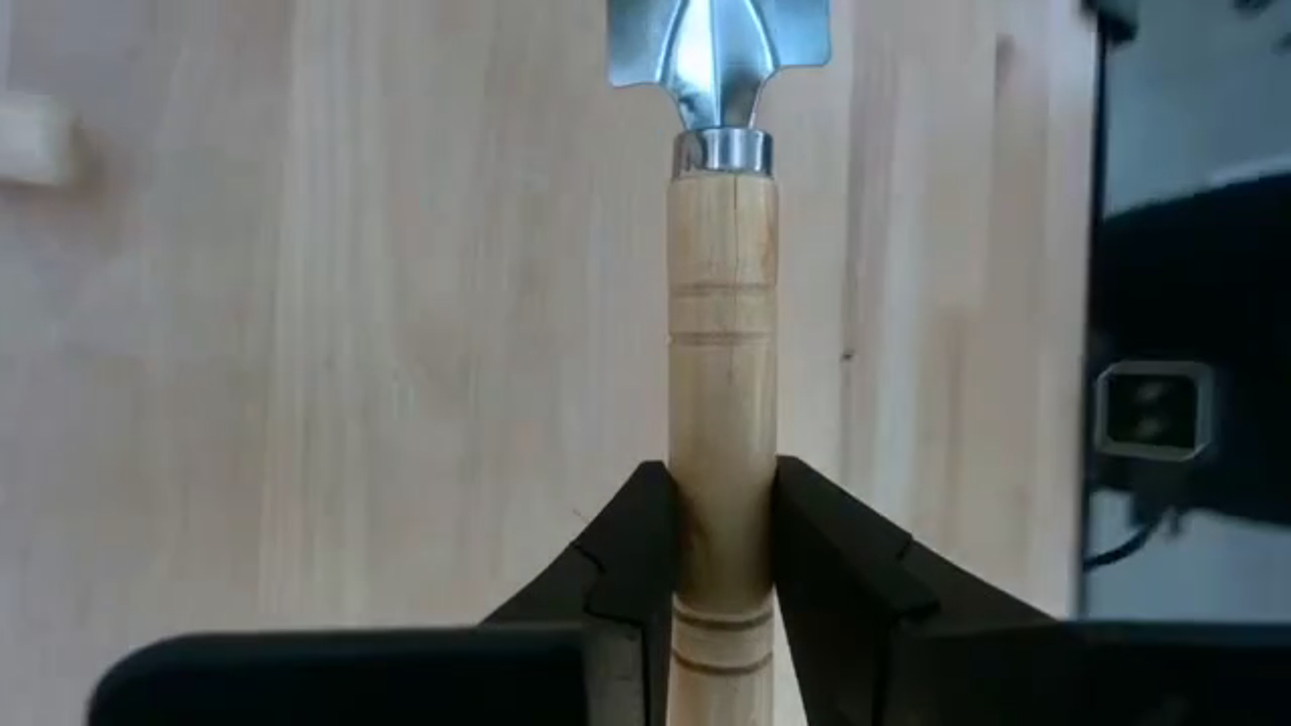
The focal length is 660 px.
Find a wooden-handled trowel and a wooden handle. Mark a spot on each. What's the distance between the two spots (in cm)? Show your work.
Wooden-handled trowel: pixel (700, 47), depth ~ 8.7 cm
Wooden handle: pixel (723, 255), depth ~ 8.9 cm
Offset across the image ~ 2.8 cm
Depth offset = 8.9 - 8.7 = 0.2 cm
Distance = sqrt(offset across the image**2 + depth offset**2) = sqrt(2.8**2 + 0.2**2) = 2.8 cm
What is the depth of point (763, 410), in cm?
9.2
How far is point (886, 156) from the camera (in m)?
0.260
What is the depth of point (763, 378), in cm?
9.2
